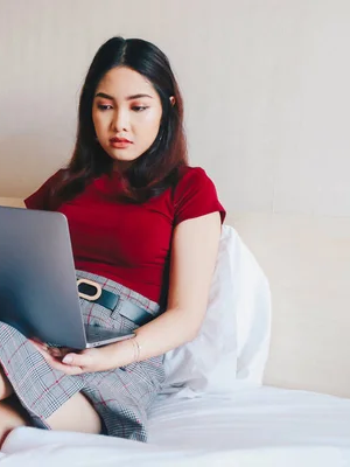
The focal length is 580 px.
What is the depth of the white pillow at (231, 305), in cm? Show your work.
Opposite edges: (237, 232), (166, 394)
Physical span ≈ 34.7 cm
Apparent span = √((237 - 166)² + (394 - 232)²) = 177 px
Depth = focal length × physical span / apparent span = 580 × 34.7 / 177 = 113.7 cm
